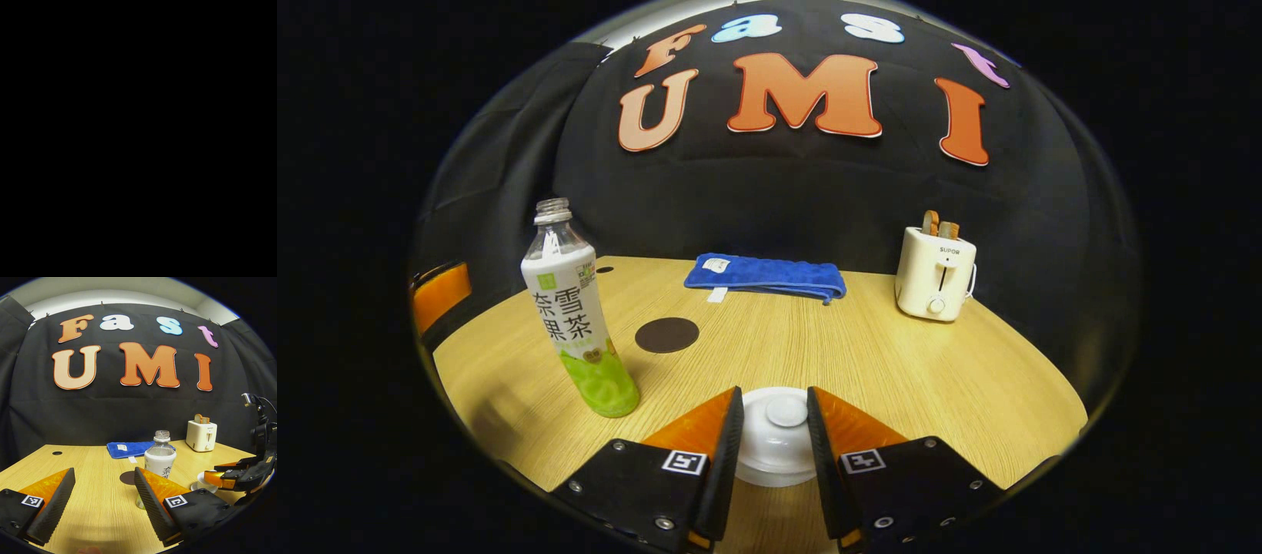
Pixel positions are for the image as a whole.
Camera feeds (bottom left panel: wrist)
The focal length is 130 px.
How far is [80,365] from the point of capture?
0.63 meters

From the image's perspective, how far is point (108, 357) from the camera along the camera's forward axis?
66.7 cm

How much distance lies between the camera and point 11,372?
16.86 inches

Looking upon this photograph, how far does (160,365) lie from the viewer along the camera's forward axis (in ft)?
2.41

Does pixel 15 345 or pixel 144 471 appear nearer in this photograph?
pixel 144 471

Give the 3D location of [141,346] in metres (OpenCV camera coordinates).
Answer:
(0.053, -0.516, 0.707)

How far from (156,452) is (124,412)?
51.6cm

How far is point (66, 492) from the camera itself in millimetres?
84

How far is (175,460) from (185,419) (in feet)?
1.21

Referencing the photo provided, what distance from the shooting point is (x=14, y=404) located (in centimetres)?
47.2

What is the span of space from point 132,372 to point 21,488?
81.8 centimetres

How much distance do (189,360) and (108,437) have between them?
0.85 metres

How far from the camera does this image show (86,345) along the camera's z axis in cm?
62.5

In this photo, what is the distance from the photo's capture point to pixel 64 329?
0.58 m

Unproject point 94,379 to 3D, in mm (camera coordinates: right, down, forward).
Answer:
(-243, -238, 654)

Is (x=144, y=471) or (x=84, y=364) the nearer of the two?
(x=144, y=471)

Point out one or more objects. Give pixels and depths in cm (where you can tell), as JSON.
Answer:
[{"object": "cup", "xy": [201, 483]}, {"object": "table", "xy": [96, 504], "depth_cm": 22.6}, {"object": "bottle", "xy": [160, 460], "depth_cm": 20.9}]
